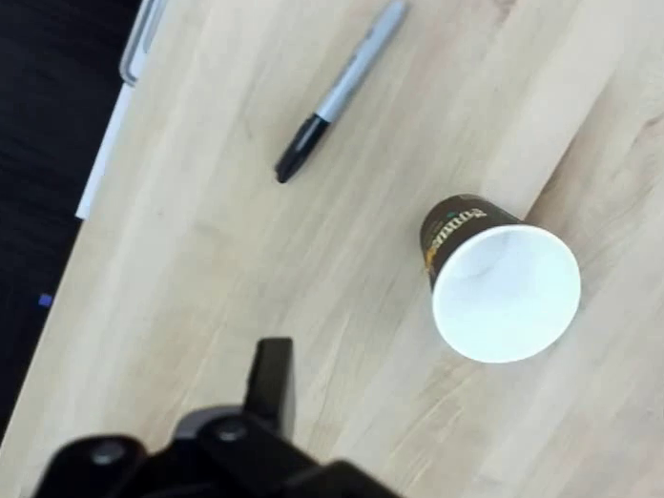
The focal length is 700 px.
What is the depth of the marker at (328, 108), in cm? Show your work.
True size ≈ 13.7 cm
Edges: (278, 181), (404, 1)
Size in pixels = sqrt((404 - 278)^2 + (181 - 1)^2) = 220 px
Distance from the camera = focal length * true size / size in pixels = 700 * 13.7 / 220 = 43.6 cm
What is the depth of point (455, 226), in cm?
43.3
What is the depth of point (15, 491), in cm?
54.9
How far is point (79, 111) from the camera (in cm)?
129.1
